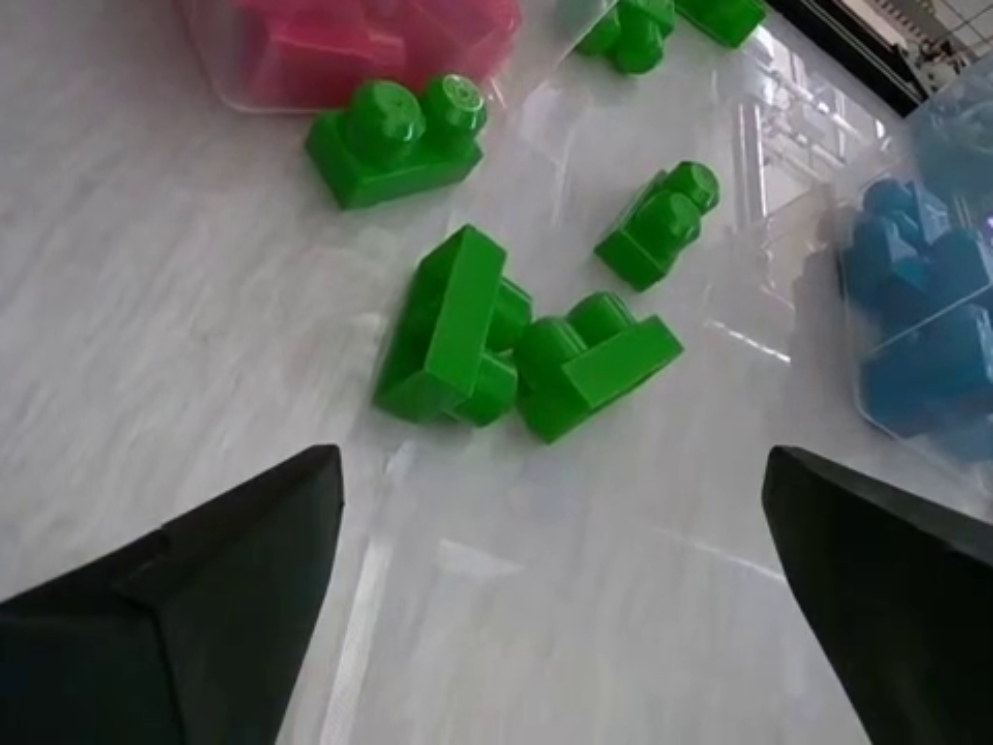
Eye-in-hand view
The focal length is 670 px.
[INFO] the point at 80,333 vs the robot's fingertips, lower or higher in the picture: higher
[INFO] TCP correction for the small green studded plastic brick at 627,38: 68 mm to the right, then 101 mm up
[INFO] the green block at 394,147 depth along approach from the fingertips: 153 mm
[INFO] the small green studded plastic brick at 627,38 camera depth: 373 mm
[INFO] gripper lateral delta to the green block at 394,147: 43 mm to the left
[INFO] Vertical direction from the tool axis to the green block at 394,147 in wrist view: up
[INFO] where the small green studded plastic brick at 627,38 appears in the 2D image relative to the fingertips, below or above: above
